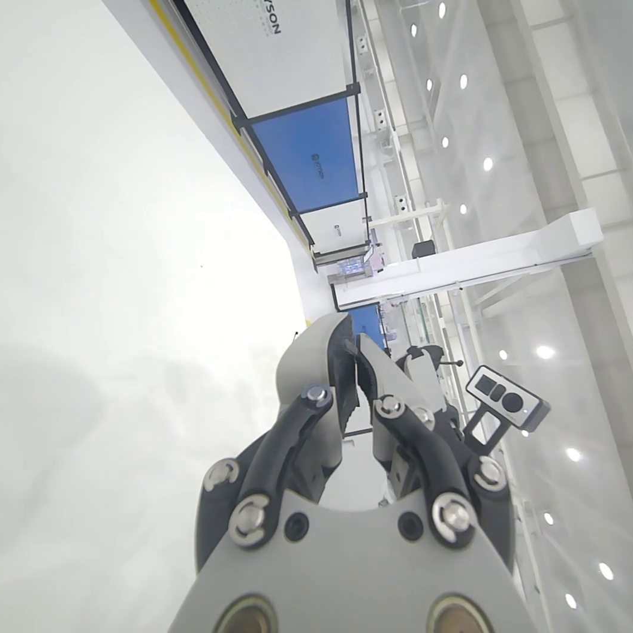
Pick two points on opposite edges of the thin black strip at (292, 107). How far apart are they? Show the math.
Real size ~ 85.0 cm
Edge pixels: (237, 124), (359, 87)
Size in the image = sqrt((359 - 237)**2 + (124 - 87)**2) = 127 px
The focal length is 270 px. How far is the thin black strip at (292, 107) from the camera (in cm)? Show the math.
Distance from the camera = focal length * real size / size in the image = 270 * 85.0 / 127 = 180.7 cm
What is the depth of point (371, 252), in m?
3.336
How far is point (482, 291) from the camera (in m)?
4.175
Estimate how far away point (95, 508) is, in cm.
15.0
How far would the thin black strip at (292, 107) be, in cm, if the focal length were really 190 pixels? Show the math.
Distance from the camera = focal length * real size / size in the image = 190 * 85.0 / 127 = 127.2 cm
